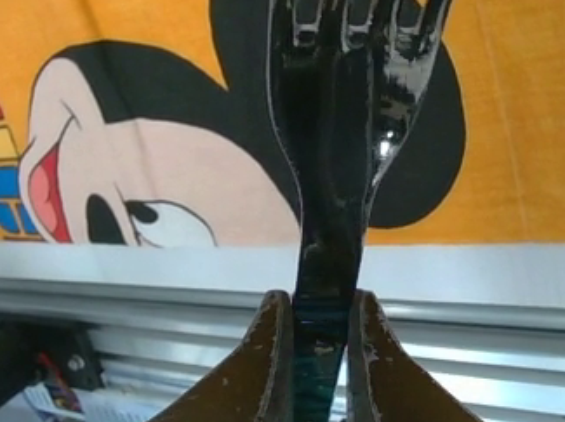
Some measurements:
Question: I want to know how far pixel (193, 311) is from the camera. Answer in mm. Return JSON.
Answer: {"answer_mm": 506}

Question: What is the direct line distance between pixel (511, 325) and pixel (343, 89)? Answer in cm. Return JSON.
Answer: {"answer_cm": 28.2}

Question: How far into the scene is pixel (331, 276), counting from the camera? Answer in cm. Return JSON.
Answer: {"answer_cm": 12.8}

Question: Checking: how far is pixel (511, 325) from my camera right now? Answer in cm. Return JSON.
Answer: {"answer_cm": 36.0}

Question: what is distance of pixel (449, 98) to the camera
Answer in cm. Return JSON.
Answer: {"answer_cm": 31.5}

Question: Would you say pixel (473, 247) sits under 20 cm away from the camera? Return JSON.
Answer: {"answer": false}

